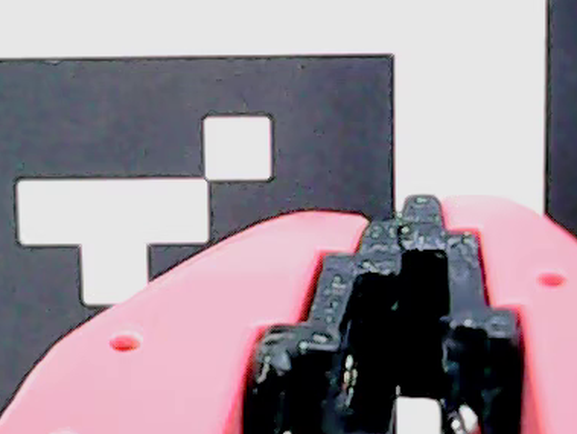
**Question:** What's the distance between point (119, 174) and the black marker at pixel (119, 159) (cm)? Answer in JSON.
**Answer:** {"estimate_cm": 0.2}

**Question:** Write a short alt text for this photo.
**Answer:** A pink and black gripper hovers over a white surface printed with black-and-white square-patterned markers.

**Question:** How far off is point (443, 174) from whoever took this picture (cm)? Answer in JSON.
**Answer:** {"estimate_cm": 12.9}

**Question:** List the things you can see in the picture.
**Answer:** A pink gripper with black finger pads, a black fiducial-style marker with white shapes, part of another dark area at the right edge, and a white background.

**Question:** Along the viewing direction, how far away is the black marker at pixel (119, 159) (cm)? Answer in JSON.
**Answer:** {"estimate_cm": 13.2}

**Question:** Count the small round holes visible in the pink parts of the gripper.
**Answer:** There are two small round holes, one on each side.

